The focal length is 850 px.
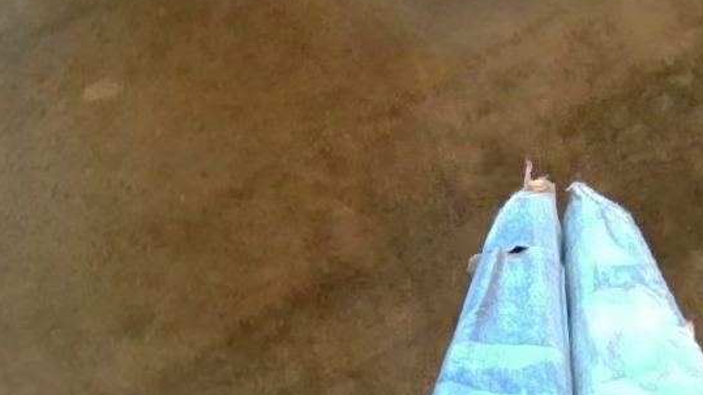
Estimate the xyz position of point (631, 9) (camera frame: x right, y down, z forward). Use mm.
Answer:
(218, -146, 641)

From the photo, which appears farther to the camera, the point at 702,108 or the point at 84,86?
the point at 84,86

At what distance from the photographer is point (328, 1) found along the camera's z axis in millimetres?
671

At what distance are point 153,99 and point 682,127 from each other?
0.40 metres

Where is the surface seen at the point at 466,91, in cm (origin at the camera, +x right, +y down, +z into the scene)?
(8.9, -8.0, 64.6)

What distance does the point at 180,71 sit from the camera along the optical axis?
2.217 feet

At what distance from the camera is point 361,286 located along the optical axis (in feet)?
2.06

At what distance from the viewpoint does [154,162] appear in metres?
0.67

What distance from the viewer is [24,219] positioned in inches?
26.36

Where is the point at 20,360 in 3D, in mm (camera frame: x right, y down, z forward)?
(-240, 121, 651)

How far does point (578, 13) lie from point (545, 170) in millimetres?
127

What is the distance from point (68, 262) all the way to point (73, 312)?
0.04m

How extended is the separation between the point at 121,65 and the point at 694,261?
0.46 meters

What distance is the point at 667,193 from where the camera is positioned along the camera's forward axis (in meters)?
0.61

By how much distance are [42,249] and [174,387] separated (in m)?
0.14

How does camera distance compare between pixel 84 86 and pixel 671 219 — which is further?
pixel 84 86

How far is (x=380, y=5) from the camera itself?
666 mm

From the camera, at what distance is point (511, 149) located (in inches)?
24.94

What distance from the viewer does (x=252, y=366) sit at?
2.064ft

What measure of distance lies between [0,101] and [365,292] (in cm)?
31.4

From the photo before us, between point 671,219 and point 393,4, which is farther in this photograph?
point 393,4
